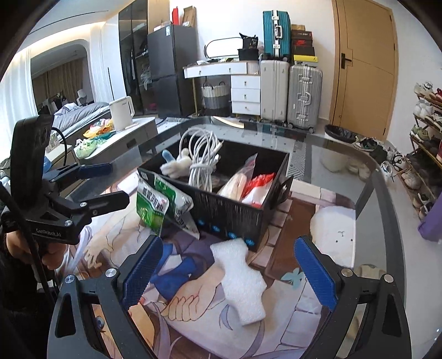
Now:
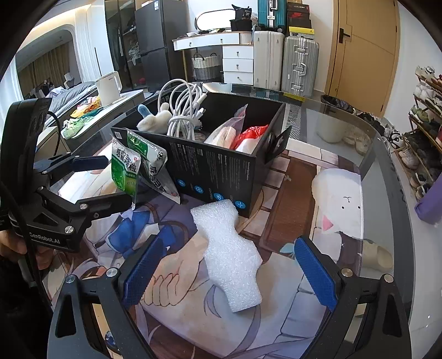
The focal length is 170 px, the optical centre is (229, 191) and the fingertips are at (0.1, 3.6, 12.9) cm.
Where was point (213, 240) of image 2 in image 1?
[228, 270]
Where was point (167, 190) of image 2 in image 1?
[189, 227]
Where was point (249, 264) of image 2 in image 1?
[256, 288]
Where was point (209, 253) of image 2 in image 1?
[226, 279]
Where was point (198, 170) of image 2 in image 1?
[217, 214]
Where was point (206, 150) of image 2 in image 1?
[225, 201]
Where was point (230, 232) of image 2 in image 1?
[242, 263]
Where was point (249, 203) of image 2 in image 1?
[257, 241]
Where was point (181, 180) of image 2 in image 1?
[200, 220]
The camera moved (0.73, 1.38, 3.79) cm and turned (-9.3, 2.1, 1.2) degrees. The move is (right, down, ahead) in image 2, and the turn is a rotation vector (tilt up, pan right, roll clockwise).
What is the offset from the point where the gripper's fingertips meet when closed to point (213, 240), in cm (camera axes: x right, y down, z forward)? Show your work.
In image 1: (228, 270)
Lens distortion: too large to triangulate
Estimated depth ≈ 12.6 cm
Right of the camera ≈ -1.2 cm
Down from the camera ≈ 3.8 cm
From the fingertips = (right, down, depth) - fingertips = (-1.2, 3.8, 12.6) - (0.1, 3.6, 12.9) = (-1.3, 0.2, -0.3) cm
Would the fingertips close on that exact spot? yes
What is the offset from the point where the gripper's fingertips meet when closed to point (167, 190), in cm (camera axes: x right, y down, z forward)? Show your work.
In image 1: (189, 227)
Lens distortion: too large to triangulate
Estimated depth ≈ 16.6 cm
Right of the camera ≈ -6.3 cm
Down from the camera ≈ -0.1 cm
From the fingertips = (right, down, depth) - fingertips = (-6.3, -0.1, 16.6) - (0.1, 3.6, 12.9) = (-6.4, -3.7, 3.7) cm
Would the fingertips close on that exact spot? no
